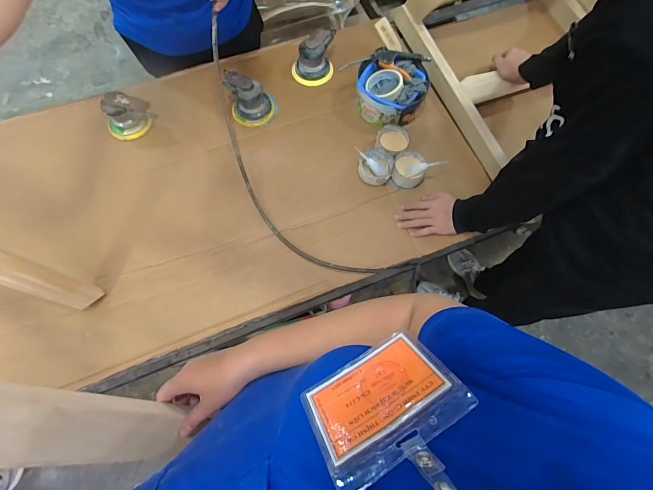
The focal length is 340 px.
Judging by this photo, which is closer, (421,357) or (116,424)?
(421,357)

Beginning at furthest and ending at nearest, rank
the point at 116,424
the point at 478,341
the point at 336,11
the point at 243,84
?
the point at 336,11, the point at 243,84, the point at 116,424, the point at 478,341

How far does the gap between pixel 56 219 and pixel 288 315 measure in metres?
0.62

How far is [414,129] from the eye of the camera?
90.1cm

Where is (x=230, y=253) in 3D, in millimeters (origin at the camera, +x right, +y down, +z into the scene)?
(-227, 19, 803)

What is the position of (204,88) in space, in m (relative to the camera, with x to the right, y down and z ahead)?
(-0.320, -0.411, 0.871)

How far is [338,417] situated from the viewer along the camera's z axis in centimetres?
24.3

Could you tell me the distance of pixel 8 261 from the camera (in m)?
0.61

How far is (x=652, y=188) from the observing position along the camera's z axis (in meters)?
0.49

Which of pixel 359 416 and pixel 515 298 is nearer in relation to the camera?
pixel 359 416

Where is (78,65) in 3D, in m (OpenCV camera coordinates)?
(-1.390, -1.007, 1.863)

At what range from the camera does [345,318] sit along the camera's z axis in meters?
0.43

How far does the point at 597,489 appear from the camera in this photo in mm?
168

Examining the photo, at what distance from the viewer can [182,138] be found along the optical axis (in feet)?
2.98

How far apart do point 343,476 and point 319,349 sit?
0.21 m

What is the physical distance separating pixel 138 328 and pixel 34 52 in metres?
2.10

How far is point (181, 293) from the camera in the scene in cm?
78.0

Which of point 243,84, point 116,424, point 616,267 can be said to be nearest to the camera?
point 116,424

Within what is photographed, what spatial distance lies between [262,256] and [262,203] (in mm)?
132

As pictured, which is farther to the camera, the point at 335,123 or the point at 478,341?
the point at 335,123

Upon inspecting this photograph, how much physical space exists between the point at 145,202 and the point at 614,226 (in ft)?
3.22

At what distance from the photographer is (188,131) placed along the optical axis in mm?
906

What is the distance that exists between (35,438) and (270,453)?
20.9cm
